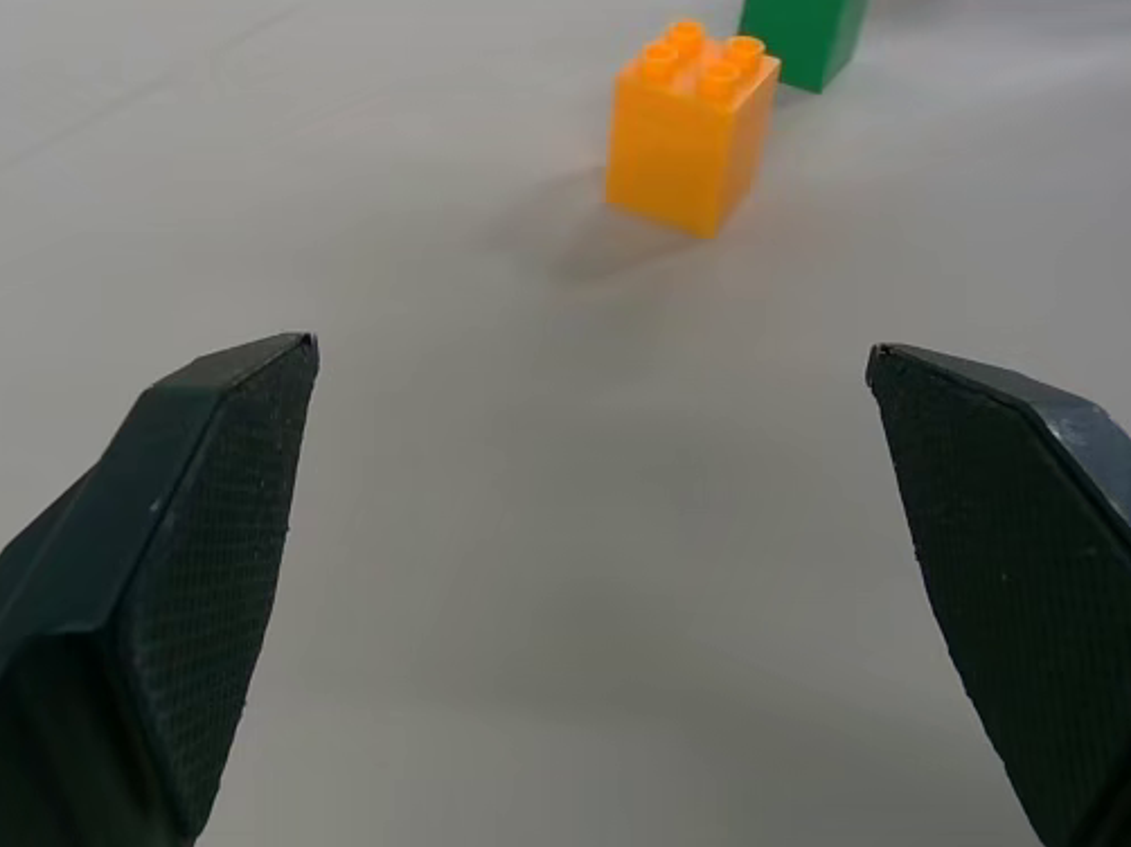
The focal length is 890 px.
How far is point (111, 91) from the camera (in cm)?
29.1
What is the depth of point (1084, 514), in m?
0.065
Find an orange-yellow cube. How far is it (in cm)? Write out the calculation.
Location: (697, 97)
Edge pixels: (662, 222), (708, 38)
Size in pixels = √((708 - 662)² + (222 - 38)²) = 190 px
True size ≈ 4.8 cm
Depth = focal length · true size / size in pixels = 890 · 4.8 / 190 = 22.5 cm
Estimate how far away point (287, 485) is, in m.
0.090
